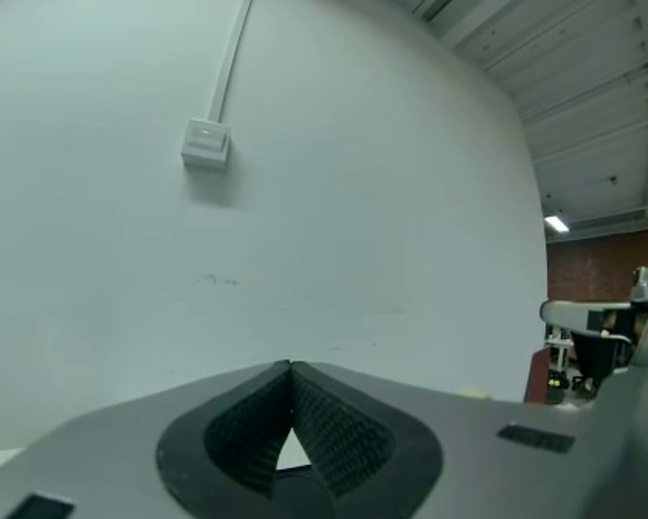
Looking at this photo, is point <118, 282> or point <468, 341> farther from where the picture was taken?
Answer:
point <468, 341>
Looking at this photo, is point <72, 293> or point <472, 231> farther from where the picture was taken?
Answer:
point <472, 231>
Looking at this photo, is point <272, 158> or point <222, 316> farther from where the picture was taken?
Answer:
point <272, 158>
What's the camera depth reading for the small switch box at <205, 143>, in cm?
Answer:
39.0
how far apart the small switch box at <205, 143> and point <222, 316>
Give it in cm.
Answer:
35.0
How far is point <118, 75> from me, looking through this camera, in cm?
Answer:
33.4
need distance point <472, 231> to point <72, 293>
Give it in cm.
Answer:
117.8
